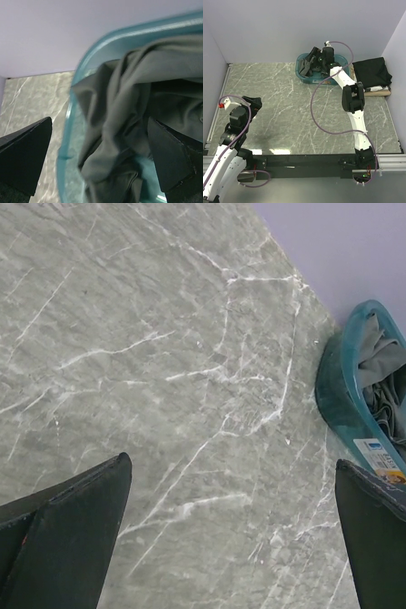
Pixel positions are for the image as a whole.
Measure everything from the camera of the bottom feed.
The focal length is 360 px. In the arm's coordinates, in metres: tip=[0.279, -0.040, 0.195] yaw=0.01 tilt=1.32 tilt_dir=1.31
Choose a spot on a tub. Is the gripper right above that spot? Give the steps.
Tub: at (342, 398)
Where the gripper would land: (64, 497)
Error right in the picture ≈ 0.328 m
Error up in the picture ≈ 0.165 m
Picture right, in the arm's axes = (cos(yaw), sin(yaw)) = (cos(0.01), sin(0.01)) = (1.000, 0.010)
Picture up, in the arm's axes = (-sin(yaw), cos(yaw)) = (-0.010, 1.000)
Move = error right · picture right + error up · picture up = 0.328 · (1.000, 0.010) + 0.165 · (-0.010, 1.000) = (0.326, 0.168) m
Goal = tip + move = (0.279, -0.040) + (0.326, 0.168) = (0.605, 0.128) m
Length of the move = √(0.326² + 0.168²) = 0.367 m
Lined up (within 0.02 m)? 0.367 ≥ 0.02, so no
